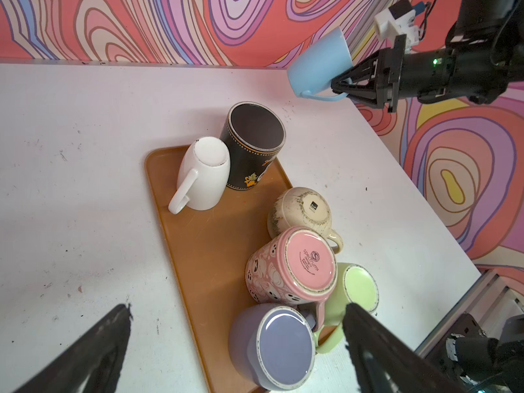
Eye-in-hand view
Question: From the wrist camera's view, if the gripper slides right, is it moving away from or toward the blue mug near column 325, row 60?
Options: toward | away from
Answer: toward

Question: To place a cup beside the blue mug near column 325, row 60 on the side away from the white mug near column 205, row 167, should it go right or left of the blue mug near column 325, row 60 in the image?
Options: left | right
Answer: right

